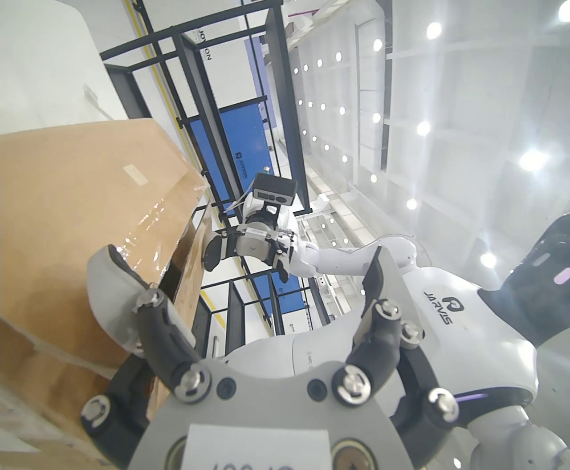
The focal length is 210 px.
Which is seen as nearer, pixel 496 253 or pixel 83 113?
pixel 83 113

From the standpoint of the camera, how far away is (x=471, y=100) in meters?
3.489

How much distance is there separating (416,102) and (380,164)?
1.460m

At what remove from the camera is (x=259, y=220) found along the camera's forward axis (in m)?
0.400

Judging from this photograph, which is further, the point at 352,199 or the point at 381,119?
the point at 352,199

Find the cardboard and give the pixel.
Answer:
[66, 187]

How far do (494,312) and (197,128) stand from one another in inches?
122.45

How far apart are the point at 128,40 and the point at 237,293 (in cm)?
252.4

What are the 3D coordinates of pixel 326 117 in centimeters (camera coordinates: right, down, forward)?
(157.2, -353.7, 612.8)

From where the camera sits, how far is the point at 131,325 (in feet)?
0.260

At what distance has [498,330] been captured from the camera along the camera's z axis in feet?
1.106

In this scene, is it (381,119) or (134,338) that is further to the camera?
(381,119)

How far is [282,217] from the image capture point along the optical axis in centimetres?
43.9

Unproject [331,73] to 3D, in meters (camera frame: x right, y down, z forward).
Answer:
(1.547, -4.317, 5.388)

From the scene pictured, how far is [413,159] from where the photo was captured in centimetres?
445.1

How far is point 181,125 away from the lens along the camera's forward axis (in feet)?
8.760

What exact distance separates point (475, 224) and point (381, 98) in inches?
136.47

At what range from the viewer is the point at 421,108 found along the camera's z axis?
14.019 feet
